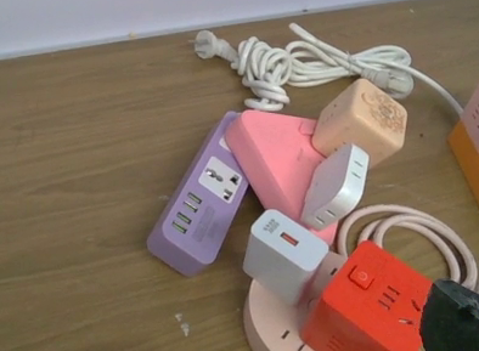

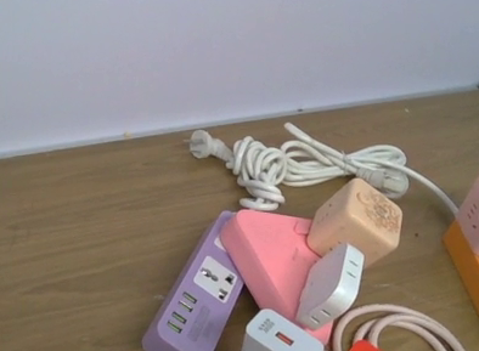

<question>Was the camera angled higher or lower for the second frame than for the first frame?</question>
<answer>Higher.</answer>
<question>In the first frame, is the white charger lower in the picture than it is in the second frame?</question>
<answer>No.</answer>
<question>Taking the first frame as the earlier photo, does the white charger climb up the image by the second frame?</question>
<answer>No.</answer>
